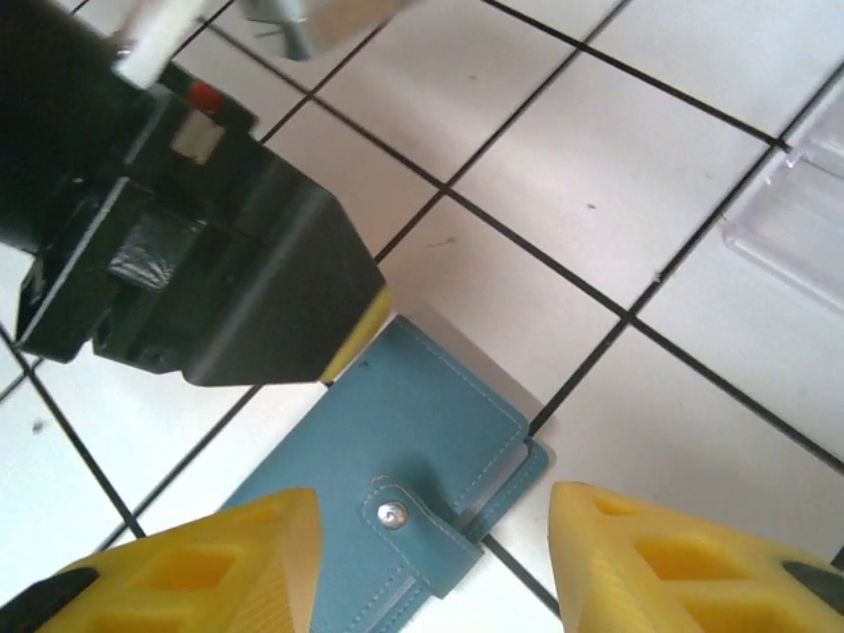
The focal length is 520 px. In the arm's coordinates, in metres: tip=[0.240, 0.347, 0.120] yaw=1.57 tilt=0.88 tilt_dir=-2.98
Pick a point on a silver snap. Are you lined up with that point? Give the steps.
Silver snap: pixel (391, 513)
Spot straight below the gripper: (484, 527)
Error right in the picture: about -0.030 m
Error up in the picture: about 0.004 m
Picture right, in the arm's axes = (cos(yaw), sin(yaw)) = (cos(1.57), sin(1.57)) = (0.001, 1.000)
Picture up, in the arm's axes = (-sin(yaw), cos(yaw)) = (-1.000, 0.001)
Move = error right * picture right + error up * picture up = -0.030 * (0.001, 1.000) + 0.004 * (-1.000, 0.001) = (-0.004, -0.030) m
Target = tip + move = (0.240, 0.347) + (-0.004, -0.030) = (0.236, 0.317) m
Length of the move = sqrt((-0.004)^2 + (-0.030)^2) = 0.030 m
Lined up (within 0.02 m)? 0.030 >= 0.02, so no
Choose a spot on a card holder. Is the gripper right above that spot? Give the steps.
Card holder: pixel (414, 455)
Spot straight below the gripper: (484, 527)
Error right in the picture: about -0.022 m
Error up in the picture: about 0.024 m
Picture right, in the arm's axes = (cos(yaw), sin(yaw)) = (cos(1.57), sin(1.57)) = (0.001, 1.000)
Picture up, in the arm's axes = (-sin(yaw), cos(yaw)) = (-1.000, 0.001)
Move = error right * picture right + error up * picture up = -0.022 * (0.001, 1.000) + 0.024 * (-1.000, 0.001) = (-0.024, -0.022) m
Target = tip + move = (0.240, 0.347) + (-0.024, -0.022) = (0.216, 0.325) m
Length of the move = sqrt((-0.024)^2 + (-0.022)^2) = 0.033 m
Lined up (within 0.02 m)? 0.033 >= 0.02, so no
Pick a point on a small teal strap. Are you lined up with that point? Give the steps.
Small teal strap: pixel (435, 550)
Spot straight below the gripper: (484, 527)
Error right in the picture: about -0.015 m
Error up in the picture: about -0.007 m
Picture right, in the arm's axes = (cos(yaw), sin(yaw)) = (cos(1.57), sin(1.57)) = (0.001, 1.000)
Picture up, in the arm's axes = (-sin(yaw), cos(yaw)) = (-1.000, 0.001)
Move = error right * picture right + error up * picture up = -0.015 * (0.001, 1.000) + (-0.007) * (-1.000, 0.001) = (0.007, -0.015) m
Target = tip + move = (0.240, 0.347) + (0.007, -0.015) = (0.247, 0.332) m
Length of the move = sqrt(0.007^2 + (-0.015)^2) = 0.017 m
Lined up (within 0.02 m)? 0.017 < 0.02, so yes
